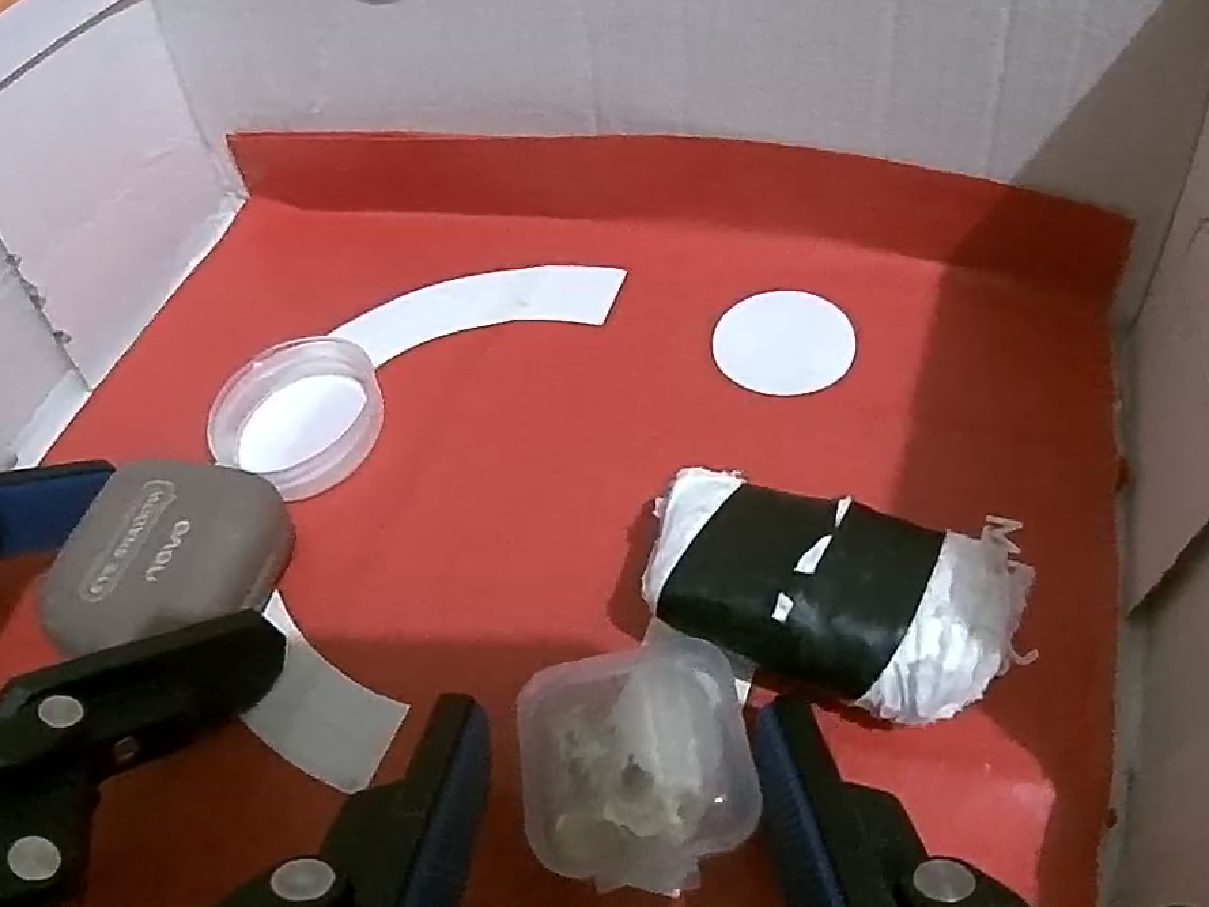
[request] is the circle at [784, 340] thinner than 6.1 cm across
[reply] Yep
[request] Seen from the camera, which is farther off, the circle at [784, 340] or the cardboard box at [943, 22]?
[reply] It's the circle.
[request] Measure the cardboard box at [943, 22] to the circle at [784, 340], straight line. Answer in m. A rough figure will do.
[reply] 0.08 m
